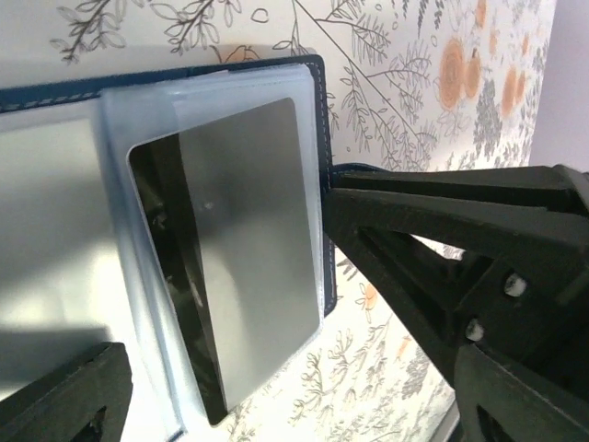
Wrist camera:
[INFO] dist the surface at (124, 307) to the surface at (302, 287) (mm): 63
[INFO] lens-to-surface at (124, 307) distance (mm): 98
[INFO] the surface at (302, 287) camera distance (mm): 142
[INFO] the surface at (427, 95) distance from lens (mm): 218
